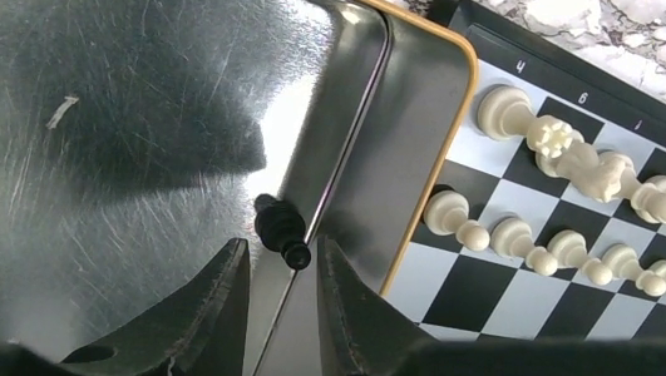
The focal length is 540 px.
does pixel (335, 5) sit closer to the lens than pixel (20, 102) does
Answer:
No
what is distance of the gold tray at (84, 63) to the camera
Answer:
0.141 m
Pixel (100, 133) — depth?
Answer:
0.150 m
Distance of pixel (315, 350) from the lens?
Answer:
0.192 m
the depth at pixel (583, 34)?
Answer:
0.199 m
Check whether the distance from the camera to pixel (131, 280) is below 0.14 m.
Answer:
No
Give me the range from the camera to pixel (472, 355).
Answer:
0.034 m
